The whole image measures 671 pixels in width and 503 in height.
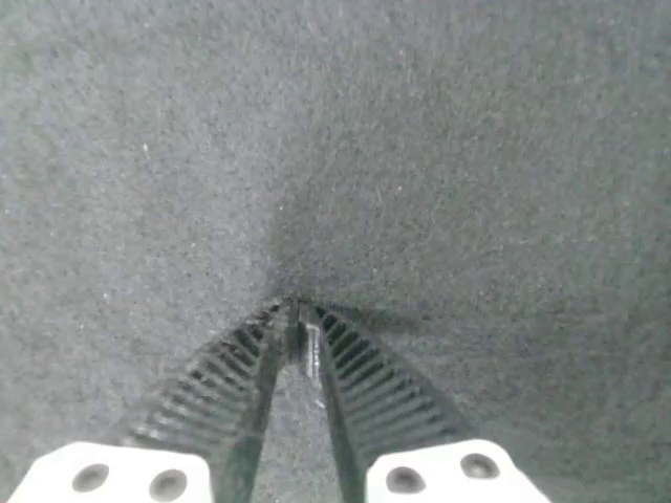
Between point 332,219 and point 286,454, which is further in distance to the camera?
point 286,454

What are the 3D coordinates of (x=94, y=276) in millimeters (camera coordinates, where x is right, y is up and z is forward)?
(-56, -8, 114)

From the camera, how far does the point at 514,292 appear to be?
0.11 metres

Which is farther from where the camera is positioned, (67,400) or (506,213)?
(67,400)

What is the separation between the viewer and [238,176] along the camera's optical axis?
0.10 meters

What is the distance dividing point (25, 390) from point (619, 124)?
15.8 cm

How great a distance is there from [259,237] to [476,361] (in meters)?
0.06

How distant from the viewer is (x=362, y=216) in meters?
0.11

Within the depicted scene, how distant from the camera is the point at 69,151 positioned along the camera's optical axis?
0.344 feet

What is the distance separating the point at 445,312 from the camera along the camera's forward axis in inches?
4.53

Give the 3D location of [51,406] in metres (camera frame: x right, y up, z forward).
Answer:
(-0.075, -0.043, 0.128)

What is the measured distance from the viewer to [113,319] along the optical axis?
11.8cm

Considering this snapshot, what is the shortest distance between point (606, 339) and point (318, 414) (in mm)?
73

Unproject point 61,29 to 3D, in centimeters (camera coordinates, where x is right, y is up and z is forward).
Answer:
(-5.4, 4.4, 9.7)

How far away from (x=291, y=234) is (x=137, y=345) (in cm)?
4.9

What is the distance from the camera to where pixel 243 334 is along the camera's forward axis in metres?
0.10

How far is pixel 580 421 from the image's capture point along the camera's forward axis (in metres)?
0.12

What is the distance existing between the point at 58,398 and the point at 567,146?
140 millimetres

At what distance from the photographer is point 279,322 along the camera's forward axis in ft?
0.36

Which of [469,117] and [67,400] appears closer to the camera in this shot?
[469,117]

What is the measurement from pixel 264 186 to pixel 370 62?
3.4 cm
